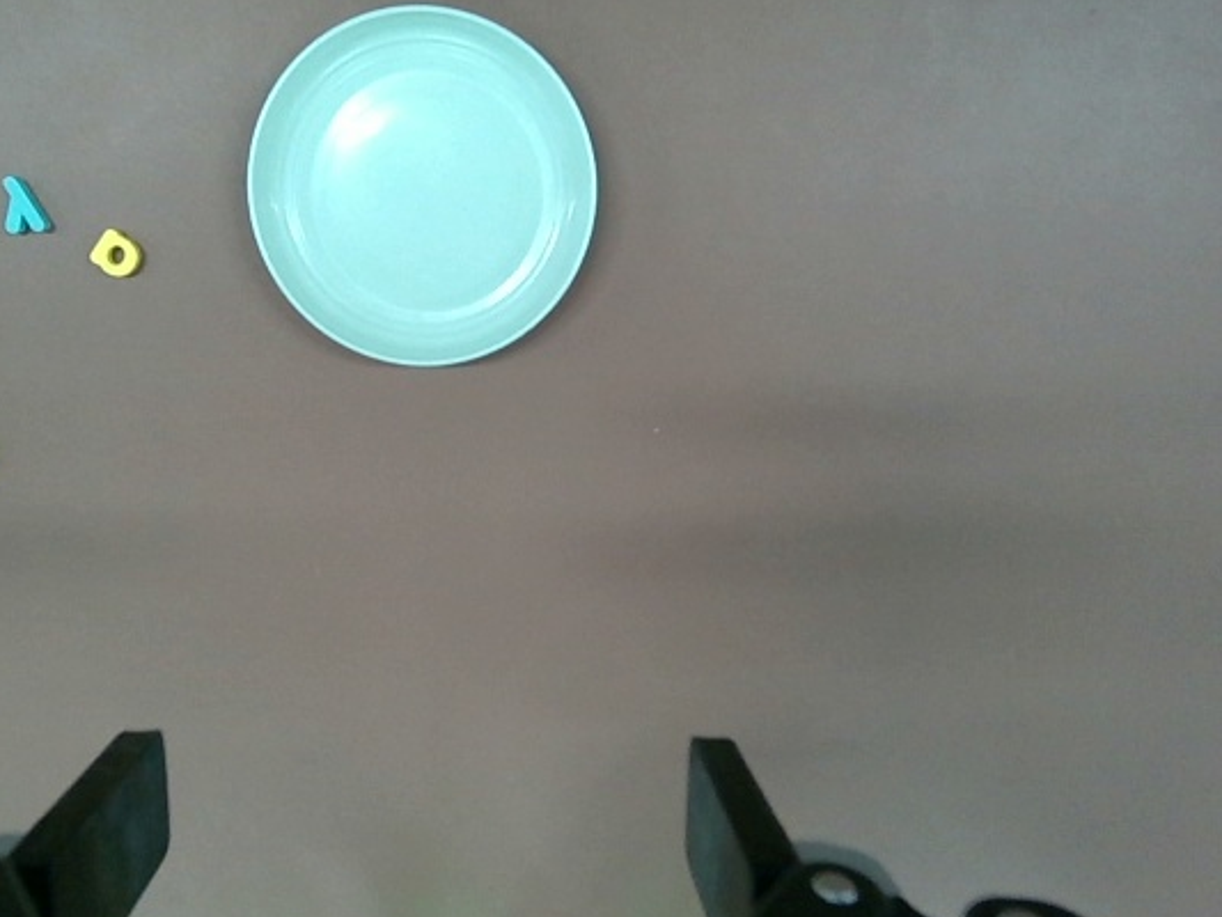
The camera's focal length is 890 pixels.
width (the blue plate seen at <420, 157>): 20cm.
